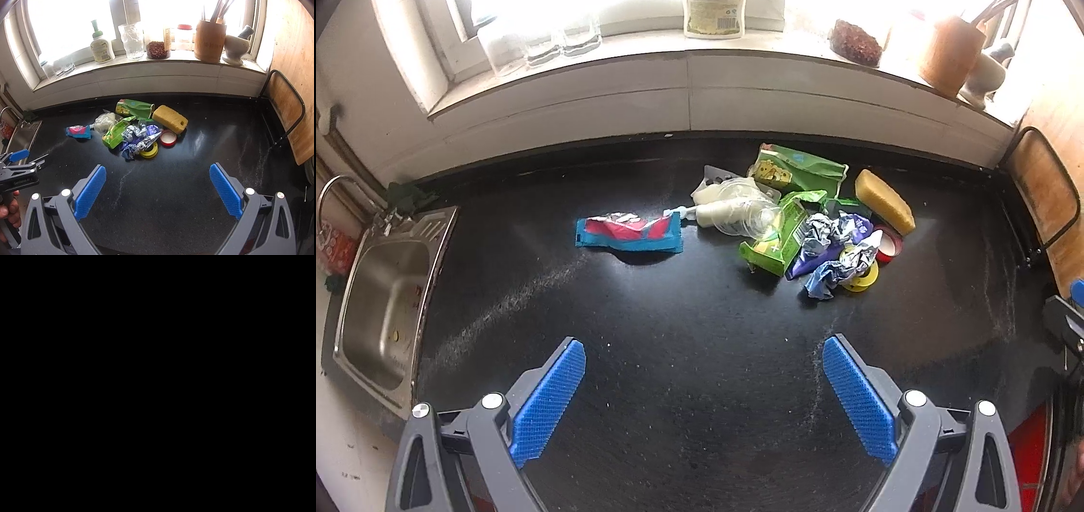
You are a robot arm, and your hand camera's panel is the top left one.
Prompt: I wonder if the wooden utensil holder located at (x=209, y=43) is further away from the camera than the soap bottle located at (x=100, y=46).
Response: No

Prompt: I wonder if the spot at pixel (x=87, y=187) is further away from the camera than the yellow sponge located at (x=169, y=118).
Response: No

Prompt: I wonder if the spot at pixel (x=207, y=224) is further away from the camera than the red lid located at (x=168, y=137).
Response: No

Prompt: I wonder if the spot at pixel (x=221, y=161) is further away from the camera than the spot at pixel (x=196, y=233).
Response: Yes

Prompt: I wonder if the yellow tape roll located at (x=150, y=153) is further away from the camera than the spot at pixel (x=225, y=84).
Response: No

